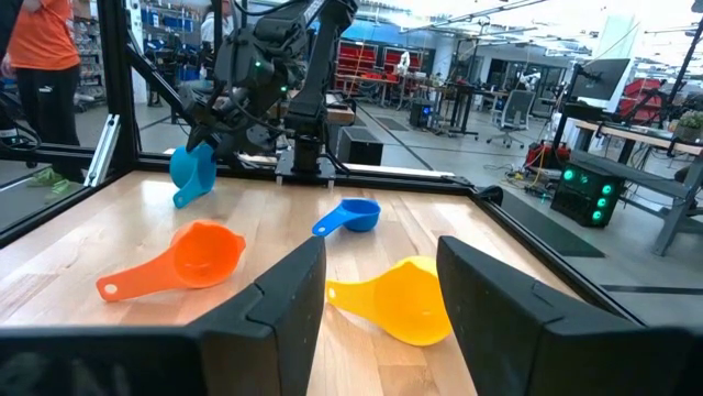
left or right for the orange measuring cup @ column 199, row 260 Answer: left
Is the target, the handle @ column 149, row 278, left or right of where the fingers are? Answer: left
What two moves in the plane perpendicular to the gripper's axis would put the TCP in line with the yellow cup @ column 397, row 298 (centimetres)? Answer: right 3.5 cm / down 15.9 cm
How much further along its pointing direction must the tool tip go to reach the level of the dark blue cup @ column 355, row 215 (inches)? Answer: 16.0 in
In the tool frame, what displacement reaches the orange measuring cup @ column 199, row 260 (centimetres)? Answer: left 17.7 cm / down 14.6 cm / forward 24.6 cm
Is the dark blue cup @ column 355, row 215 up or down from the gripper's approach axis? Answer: down
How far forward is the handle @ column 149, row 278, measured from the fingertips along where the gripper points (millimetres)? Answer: 213 mm
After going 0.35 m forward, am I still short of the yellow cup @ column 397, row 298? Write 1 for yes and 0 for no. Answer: 0
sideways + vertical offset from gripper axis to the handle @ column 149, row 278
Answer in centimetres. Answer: left 21.5 cm / down 14.9 cm
